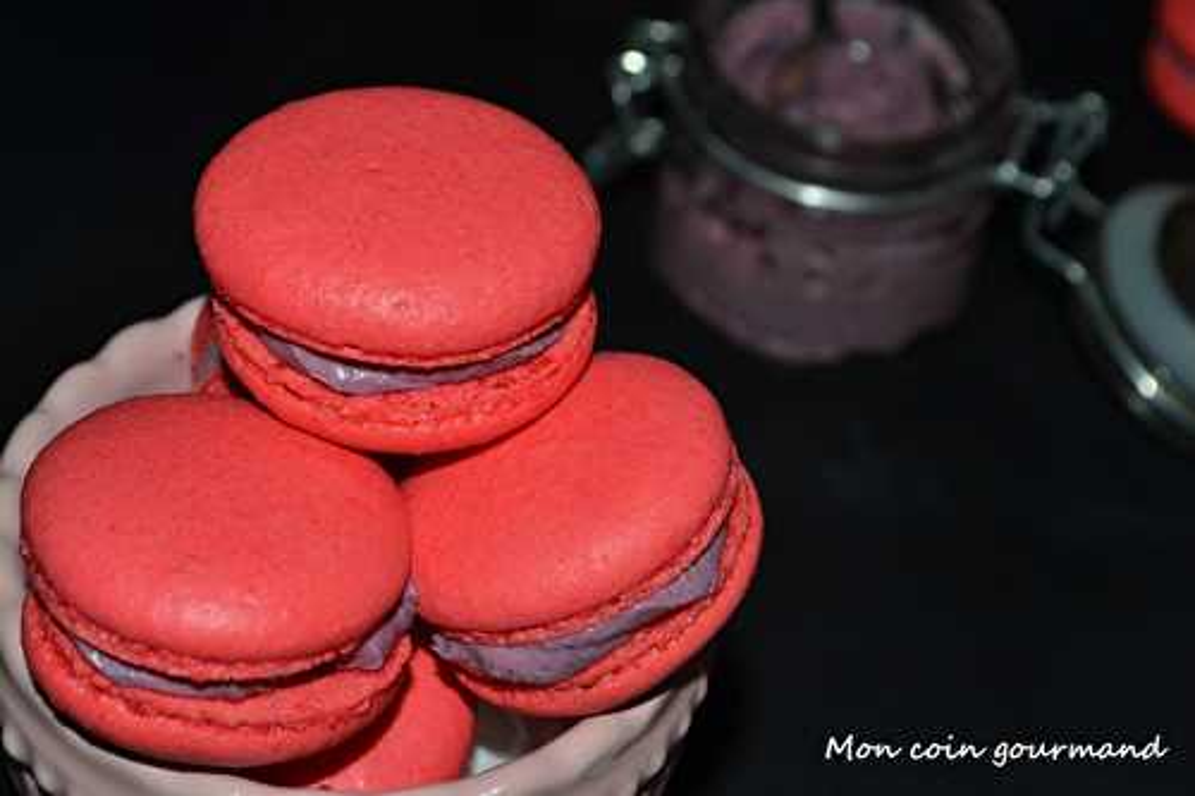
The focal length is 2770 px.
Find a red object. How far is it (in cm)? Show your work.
Location: (402, 261)
Endpoints: (197, 204), (593, 314)
Apparent size = sqrt((593 - 197)^2 + (314 - 204)^2) = 411 px
Physical size: about 4.6 cm
Depth = focal length * physical size / apparent size = 2770 * 4.6 / 411 = 31.0 cm
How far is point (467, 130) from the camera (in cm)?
32.3
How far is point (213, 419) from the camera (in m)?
0.31
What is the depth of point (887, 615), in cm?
41.7
